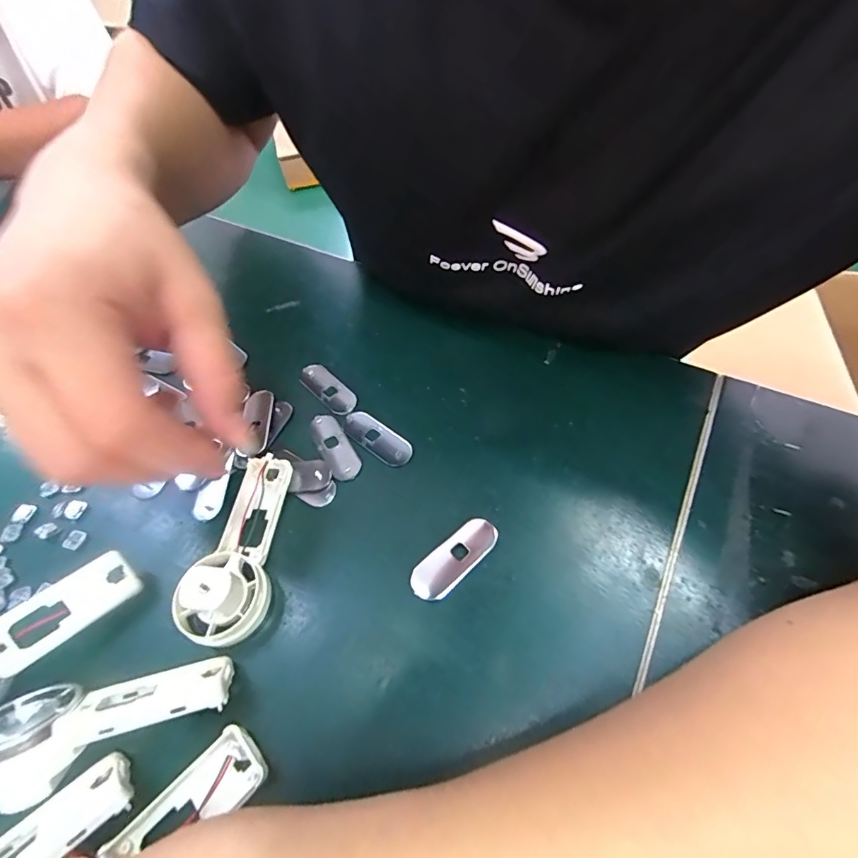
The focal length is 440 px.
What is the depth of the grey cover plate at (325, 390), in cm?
29.1
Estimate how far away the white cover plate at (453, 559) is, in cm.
22.2
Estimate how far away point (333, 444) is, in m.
0.26
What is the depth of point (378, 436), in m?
0.27
